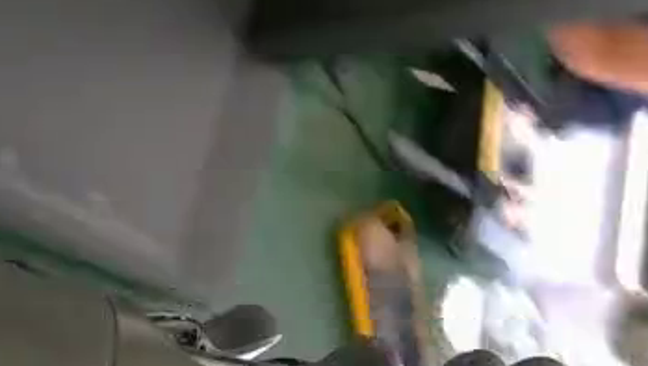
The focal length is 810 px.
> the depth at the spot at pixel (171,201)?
Estimated at 17.7 in.
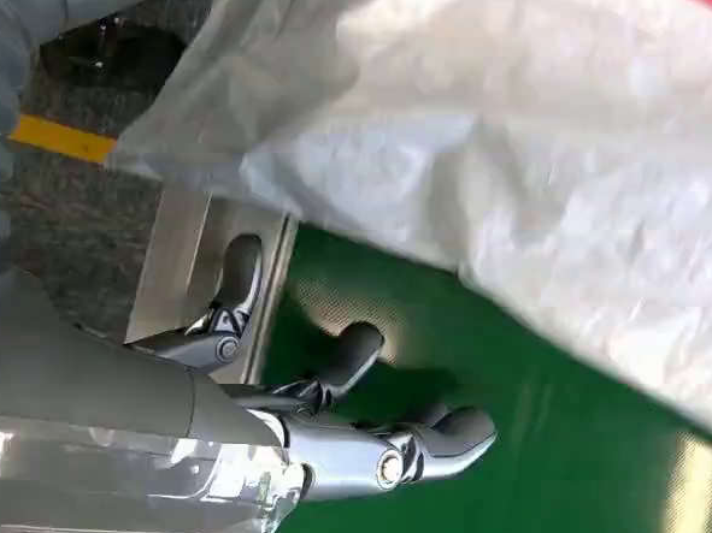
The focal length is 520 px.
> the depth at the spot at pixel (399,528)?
Estimated at 7.3 in.
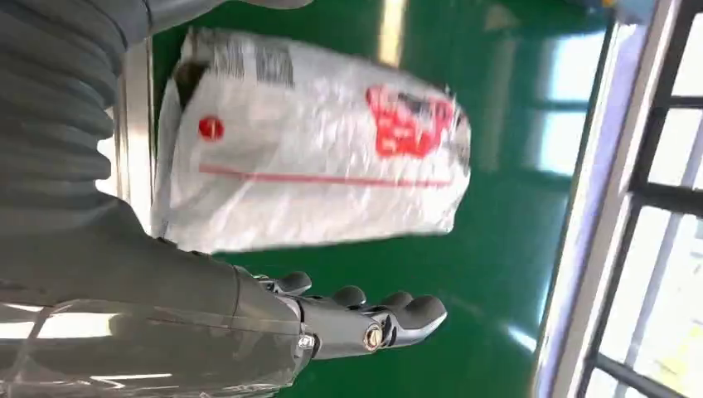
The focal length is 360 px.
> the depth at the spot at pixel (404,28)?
Estimated at 16.2 in.
